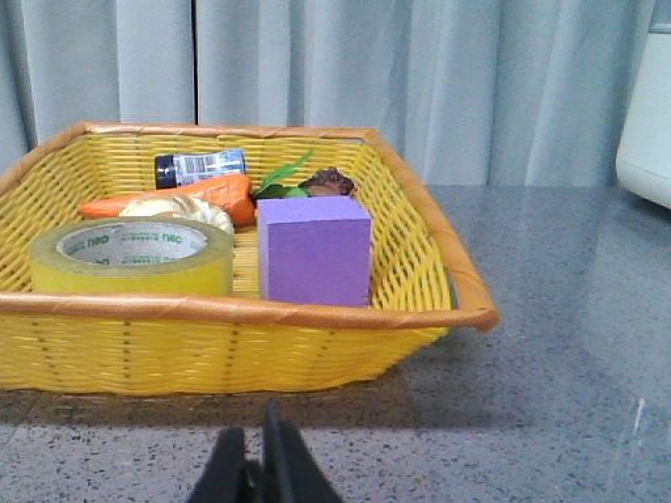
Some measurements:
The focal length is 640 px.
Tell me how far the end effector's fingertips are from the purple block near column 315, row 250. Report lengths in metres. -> 0.257 metres
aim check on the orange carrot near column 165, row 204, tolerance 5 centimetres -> No
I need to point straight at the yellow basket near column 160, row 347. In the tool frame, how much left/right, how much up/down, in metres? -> Left 0.043 metres; down 0.051 metres
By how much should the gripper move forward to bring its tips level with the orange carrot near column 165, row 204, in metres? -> 0.346 metres
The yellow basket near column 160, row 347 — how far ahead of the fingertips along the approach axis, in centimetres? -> 16.4 centimetres
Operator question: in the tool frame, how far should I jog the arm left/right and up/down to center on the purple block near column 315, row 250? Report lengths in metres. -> Right 0.033 metres; down 0.031 metres
